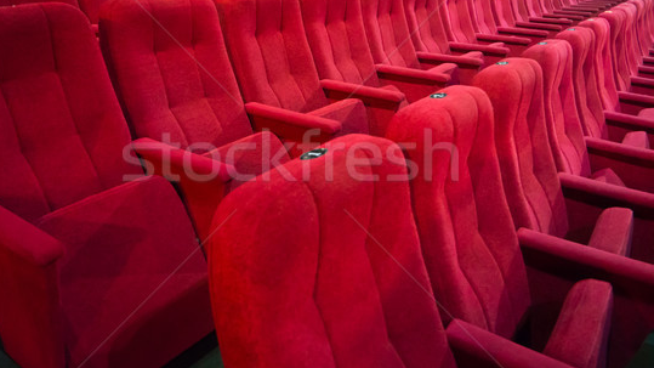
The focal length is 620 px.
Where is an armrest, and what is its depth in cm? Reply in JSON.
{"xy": [17, 286], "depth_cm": 147.7}
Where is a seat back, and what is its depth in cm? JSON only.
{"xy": [462, 208], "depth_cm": 147.1}
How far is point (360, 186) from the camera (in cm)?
110.4
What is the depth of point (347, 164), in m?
1.10
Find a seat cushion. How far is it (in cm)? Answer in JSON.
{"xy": [584, 327], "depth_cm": 135.8}
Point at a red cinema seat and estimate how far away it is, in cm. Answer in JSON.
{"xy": [182, 96], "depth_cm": 229.1}
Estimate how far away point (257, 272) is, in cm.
96.5
